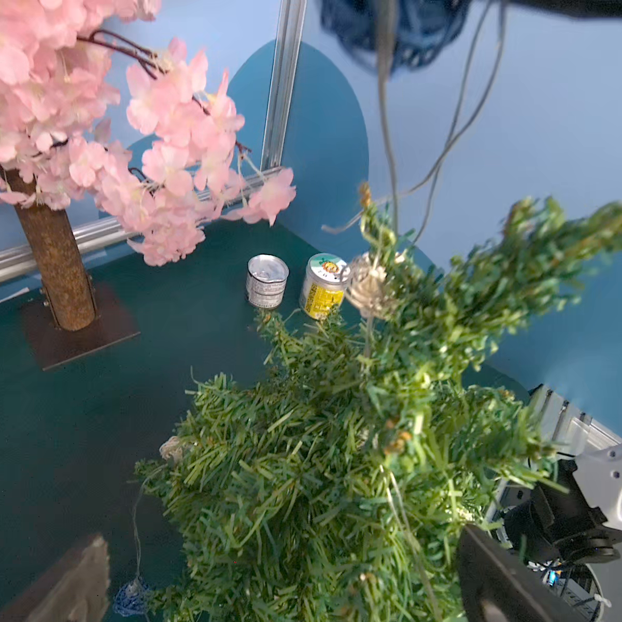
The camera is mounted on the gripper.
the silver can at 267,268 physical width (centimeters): 7.1
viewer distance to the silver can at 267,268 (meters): 0.620
